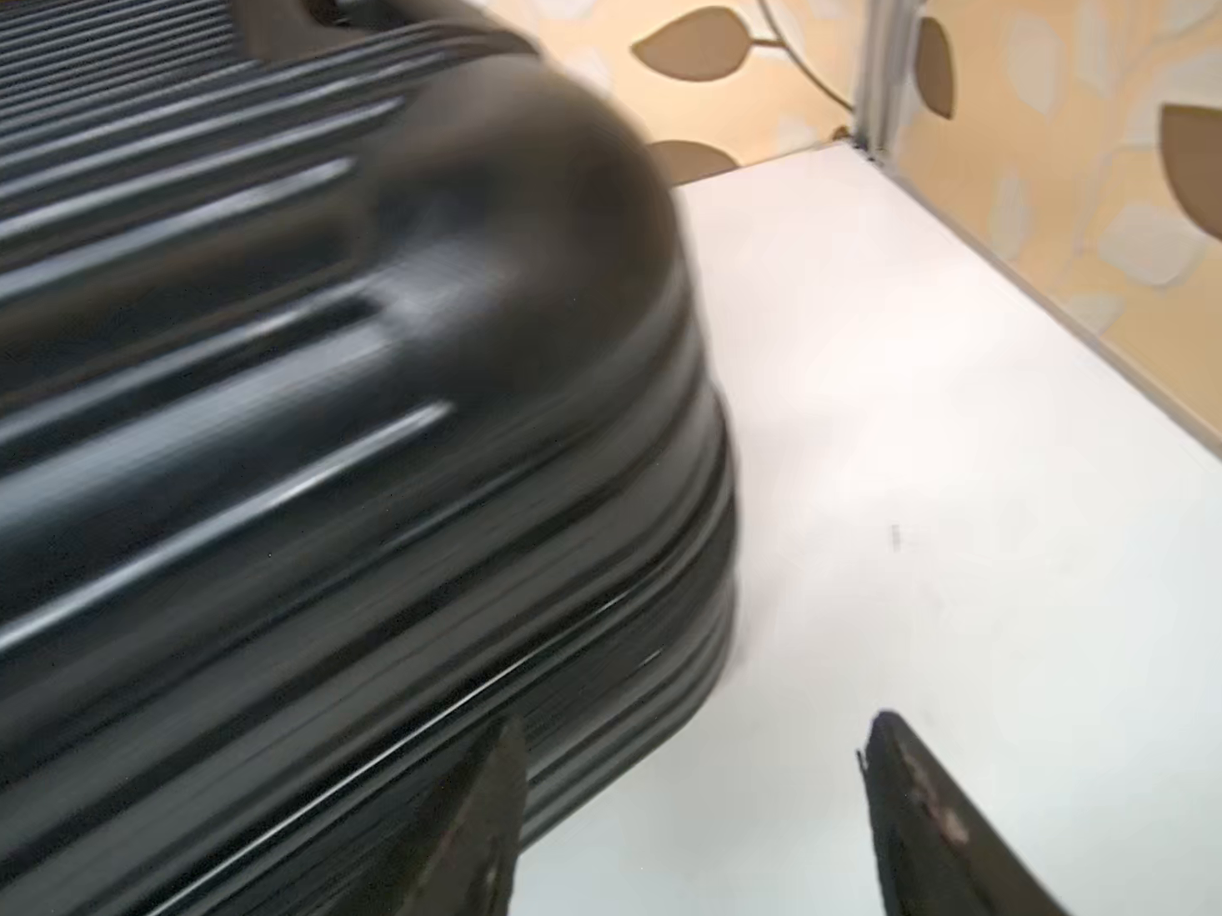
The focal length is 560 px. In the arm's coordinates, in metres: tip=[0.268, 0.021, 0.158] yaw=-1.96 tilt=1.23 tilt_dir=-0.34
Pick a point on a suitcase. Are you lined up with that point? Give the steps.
Suitcase: at (302, 465)
Going straight down, the gripper lands at: (736, 891)
Error right in the picture ≈ -0.052 m
Error up in the picture ≈ 0.027 m
Picture right, in the arm's axes = (cos(yaw), sin(yaw)) = (cos(-1.96), sin(-1.96)) = (-0.379, -0.925)
Picture up, in the arm's axes = (-sin(yaw), cos(yaw)) = (0.925, -0.379)
Move = error right × picture right + error up × picture up = -0.052 × (-0.379, -0.925) + 0.027 × (0.925, -0.379) = (0.045, 0.038) m
Target = tip + move = (0.268, 0.021) + (0.045, 0.038) = (0.313, 0.059) m
Distance to move = √(0.045² + 0.038²) = 0.059 m
Lined up (within 0.02 m)? 0.059 ≥ 0.02, so no
